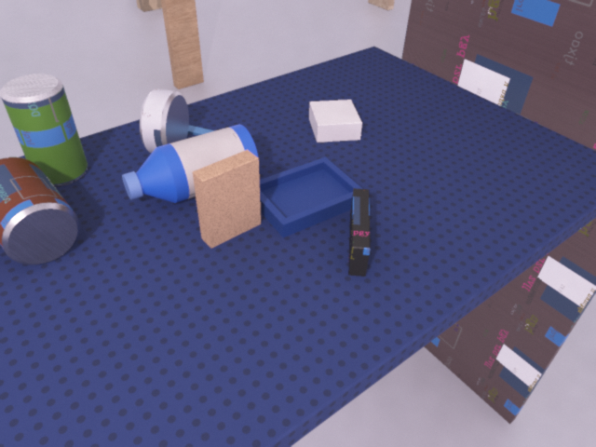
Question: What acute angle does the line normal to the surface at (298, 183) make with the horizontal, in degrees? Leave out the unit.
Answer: 89

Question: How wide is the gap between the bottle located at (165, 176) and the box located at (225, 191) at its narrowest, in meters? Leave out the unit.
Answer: 0.043

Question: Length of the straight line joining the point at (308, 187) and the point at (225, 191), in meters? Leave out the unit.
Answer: 0.139

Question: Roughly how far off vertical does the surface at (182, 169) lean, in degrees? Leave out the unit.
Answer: 37

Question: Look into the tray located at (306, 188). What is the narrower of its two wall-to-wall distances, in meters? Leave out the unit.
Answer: 0.069

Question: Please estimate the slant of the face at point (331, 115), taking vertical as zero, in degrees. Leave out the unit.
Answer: 90

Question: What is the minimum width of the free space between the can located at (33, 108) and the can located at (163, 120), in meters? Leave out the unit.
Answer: 0.073

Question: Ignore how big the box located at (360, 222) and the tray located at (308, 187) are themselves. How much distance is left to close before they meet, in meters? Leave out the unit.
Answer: 0.008

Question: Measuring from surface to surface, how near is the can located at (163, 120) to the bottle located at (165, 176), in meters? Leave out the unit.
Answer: 0.026

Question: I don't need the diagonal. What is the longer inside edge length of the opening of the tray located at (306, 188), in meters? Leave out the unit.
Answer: 0.100

